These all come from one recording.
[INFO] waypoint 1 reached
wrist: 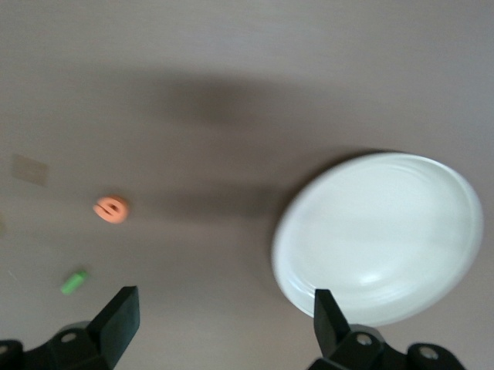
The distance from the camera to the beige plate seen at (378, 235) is 30.5 cm.
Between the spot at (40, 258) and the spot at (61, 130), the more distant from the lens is the spot at (40, 258).
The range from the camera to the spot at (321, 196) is 27.8 cm.
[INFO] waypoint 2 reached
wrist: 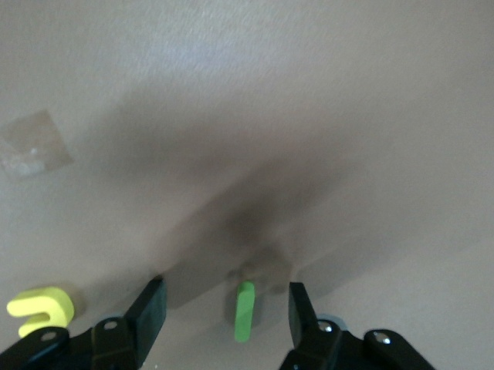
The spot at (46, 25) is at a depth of 11.5 cm.
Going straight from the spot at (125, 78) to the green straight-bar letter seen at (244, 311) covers 12.3 cm.
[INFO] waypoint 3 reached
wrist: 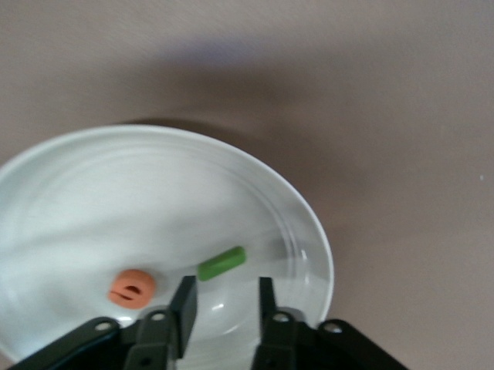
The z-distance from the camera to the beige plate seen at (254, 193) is 16.3 cm.
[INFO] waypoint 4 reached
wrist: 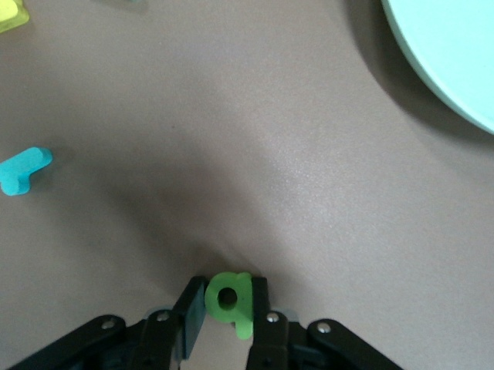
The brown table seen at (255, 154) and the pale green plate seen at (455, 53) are 11.1 cm apart.
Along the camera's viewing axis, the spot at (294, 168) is 15.6 cm out.
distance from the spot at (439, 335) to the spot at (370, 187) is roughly 9.3 cm
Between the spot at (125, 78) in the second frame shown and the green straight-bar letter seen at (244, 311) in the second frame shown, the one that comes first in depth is the spot at (125, 78) in the second frame shown.
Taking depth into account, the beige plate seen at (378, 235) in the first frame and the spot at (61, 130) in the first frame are 31.3 cm apart.
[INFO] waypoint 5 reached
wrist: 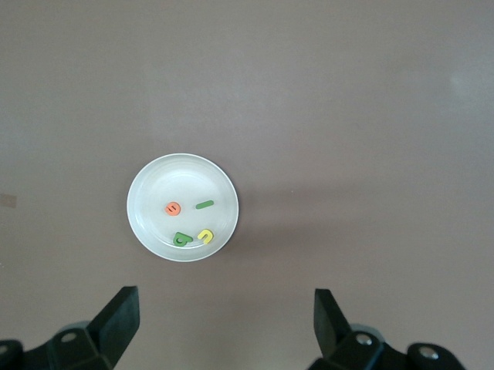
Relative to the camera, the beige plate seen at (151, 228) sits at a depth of 55.3 cm.
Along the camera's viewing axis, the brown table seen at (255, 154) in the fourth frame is 15.4 cm out.
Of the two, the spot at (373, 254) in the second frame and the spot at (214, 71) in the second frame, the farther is the spot at (373, 254) in the second frame.
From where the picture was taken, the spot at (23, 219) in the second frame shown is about 13.6 cm away.
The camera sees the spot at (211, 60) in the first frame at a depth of 23.6 cm.
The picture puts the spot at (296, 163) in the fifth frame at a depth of 54.9 cm.
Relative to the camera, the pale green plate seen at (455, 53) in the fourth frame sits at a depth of 14.6 cm.
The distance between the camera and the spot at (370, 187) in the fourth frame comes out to 15.8 cm.
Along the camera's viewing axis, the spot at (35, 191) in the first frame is 27.4 cm out.
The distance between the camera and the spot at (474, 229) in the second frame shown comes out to 15.3 cm.
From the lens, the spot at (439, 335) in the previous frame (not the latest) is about 16.4 cm away.
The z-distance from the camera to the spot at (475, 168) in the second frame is 14.4 cm.
